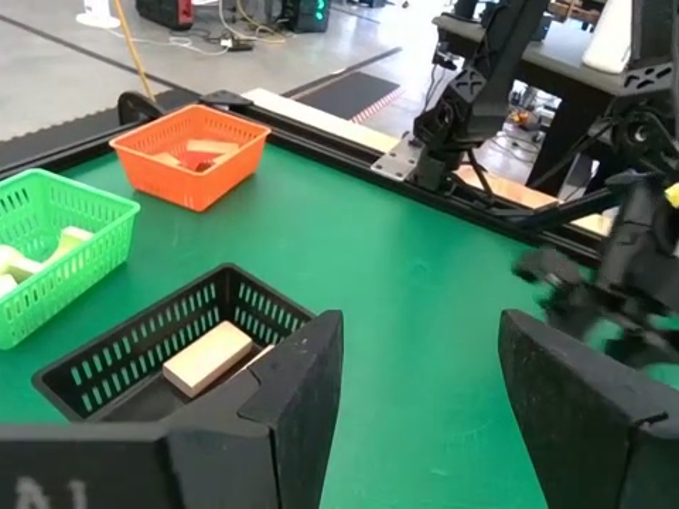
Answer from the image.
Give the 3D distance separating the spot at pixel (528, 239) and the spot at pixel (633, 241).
approximately 21.3 centimetres
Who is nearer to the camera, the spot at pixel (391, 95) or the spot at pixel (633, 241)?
the spot at pixel (633, 241)
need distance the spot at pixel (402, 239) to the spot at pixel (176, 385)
approximately 29.5 centimetres
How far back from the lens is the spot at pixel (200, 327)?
approximately 37.0 centimetres
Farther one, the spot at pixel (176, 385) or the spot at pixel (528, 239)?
the spot at pixel (528, 239)
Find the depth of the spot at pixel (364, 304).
approximately 43.9 centimetres
